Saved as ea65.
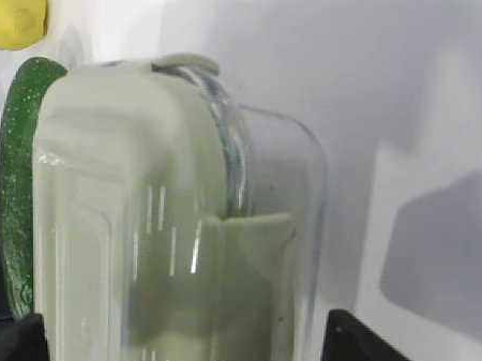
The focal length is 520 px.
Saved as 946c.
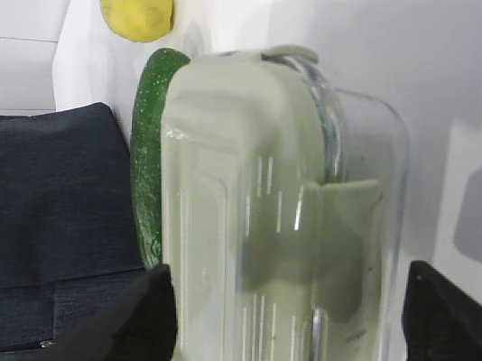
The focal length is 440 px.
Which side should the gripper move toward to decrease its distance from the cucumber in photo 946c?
left
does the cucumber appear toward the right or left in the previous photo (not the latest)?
left
